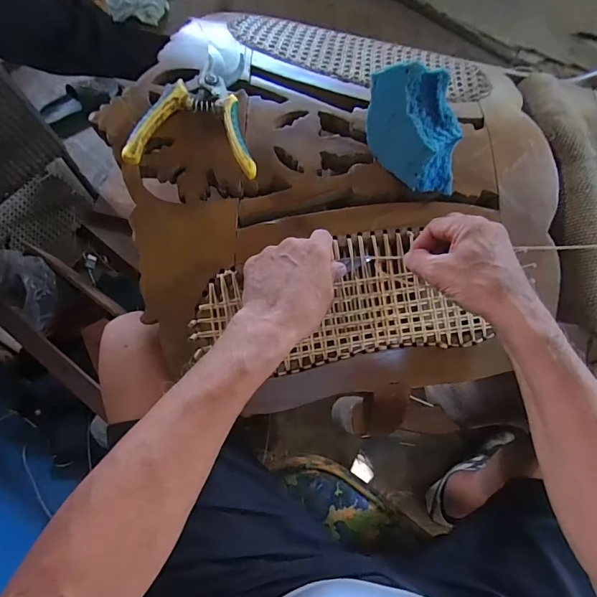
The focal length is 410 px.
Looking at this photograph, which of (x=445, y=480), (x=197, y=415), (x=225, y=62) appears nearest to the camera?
(x=197, y=415)

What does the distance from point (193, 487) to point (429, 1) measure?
1.556m

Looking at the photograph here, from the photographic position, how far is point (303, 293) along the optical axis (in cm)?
34.7

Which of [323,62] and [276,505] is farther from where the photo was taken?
[323,62]

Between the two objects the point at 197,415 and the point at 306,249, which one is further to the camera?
the point at 306,249

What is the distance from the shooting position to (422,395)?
0.899m

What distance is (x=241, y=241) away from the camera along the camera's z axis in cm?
44.3

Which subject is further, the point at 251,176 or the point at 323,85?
the point at 323,85

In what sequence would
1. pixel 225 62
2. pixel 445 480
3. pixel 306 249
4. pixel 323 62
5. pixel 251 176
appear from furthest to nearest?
1. pixel 445 480
2. pixel 323 62
3. pixel 225 62
4. pixel 251 176
5. pixel 306 249

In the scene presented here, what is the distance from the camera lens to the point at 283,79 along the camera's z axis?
1.685 feet

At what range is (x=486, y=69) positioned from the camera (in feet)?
1.916

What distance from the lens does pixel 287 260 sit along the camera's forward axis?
1.190ft

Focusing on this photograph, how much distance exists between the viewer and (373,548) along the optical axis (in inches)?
20.36

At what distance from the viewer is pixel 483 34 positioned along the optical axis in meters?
1.257

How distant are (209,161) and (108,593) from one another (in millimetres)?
385

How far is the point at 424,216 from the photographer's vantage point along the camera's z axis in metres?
0.463

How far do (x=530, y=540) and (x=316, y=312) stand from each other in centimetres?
33.7

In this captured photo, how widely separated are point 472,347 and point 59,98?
1.326 metres

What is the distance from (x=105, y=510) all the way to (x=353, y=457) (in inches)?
28.22

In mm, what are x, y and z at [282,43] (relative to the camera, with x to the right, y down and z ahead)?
(-22, -342, 545)

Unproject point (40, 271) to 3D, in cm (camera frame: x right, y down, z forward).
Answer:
(-54.2, -5.7, 85.2)

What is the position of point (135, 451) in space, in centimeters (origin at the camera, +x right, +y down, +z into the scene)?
(-11.1, 10.5, 27.8)

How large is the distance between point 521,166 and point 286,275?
1.120 feet
